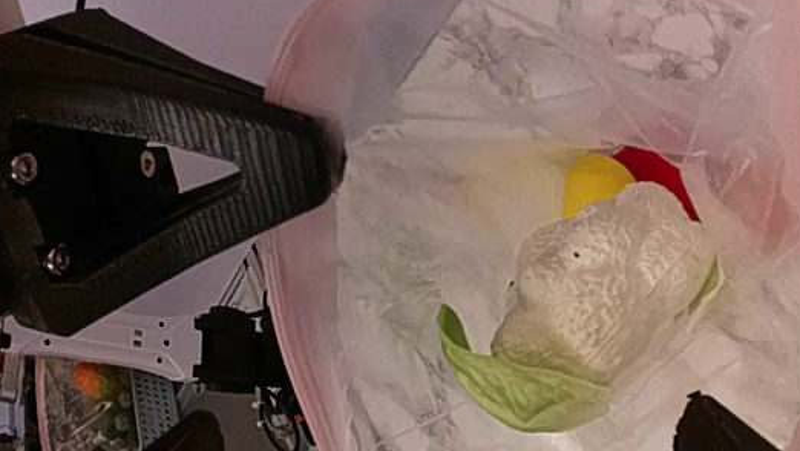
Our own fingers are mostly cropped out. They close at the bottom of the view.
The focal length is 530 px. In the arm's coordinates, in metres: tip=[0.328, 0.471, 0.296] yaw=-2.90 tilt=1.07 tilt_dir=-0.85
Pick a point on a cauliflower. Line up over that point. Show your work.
Cauliflower: pixel (612, 276)
Going straight down, the gripper lands at: (723, 395)
Gap right in the image ≈ -0.001 m
Gap up in the image ≈ 0.053 m
Image right, in the arm's axes = (cos(yaw), sin(yaw)) = (cos(-2.90), sin(-2.90)) = (-0.971, -0.239)
Image up, in the arm's axes = (-sin(yaw), cos(yaw)) = (0.239, -0.971)
Move = gap right × image right + gap up × image up = -0.001 × (-0.971, -0.239) + 0.053 × (0.239, -0.971) = (0.014, -0.051) m
New position = tip + move = (0.328, 0.471) + (0.014, -0.051) = (0.342, 0.420) m
Distance to move = √(0.014² + (-0.051)²) = 0.053 m
Already lined up (within 0.02 m)? 0.053 ≥ 0.02, so no
